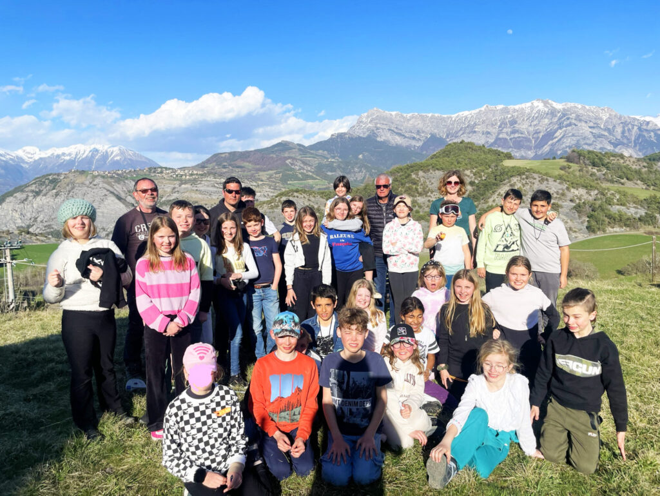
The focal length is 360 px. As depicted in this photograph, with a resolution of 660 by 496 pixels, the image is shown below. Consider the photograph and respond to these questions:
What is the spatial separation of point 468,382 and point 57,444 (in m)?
3.78

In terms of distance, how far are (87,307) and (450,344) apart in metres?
3.77

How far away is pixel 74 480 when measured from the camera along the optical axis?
289cm

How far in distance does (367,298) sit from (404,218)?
1.63m

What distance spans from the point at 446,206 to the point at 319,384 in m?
3.13

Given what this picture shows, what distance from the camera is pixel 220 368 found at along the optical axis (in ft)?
9.17

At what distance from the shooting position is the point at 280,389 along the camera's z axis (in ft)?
10.4

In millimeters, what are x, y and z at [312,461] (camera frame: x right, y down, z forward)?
(-144, 1798, 3064)

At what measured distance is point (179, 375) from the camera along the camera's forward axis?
353 centimetres

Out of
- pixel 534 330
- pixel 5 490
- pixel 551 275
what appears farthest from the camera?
pixel 551 275

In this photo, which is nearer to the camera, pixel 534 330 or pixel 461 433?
pixel 461 433

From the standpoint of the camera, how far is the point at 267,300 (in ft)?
16.4

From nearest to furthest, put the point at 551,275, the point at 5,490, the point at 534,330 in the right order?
the point at 5,490
the point at 534,330
the point at 551,275

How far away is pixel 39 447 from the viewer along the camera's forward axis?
10.9 feet

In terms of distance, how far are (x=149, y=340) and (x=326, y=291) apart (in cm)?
179

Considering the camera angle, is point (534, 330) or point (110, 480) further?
point (534, 330)

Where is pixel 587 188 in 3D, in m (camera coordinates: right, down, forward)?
(48.81, -11.36, 68.94)

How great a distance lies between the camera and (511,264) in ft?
13.4

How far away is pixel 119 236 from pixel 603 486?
5335 millimetres

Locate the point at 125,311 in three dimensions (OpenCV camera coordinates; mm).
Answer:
(-5219, 1627, 9273)

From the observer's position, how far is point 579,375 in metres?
3.16

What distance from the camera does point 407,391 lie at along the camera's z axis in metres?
3.56

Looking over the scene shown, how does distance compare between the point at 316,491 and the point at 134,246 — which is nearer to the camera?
the point at 316,491
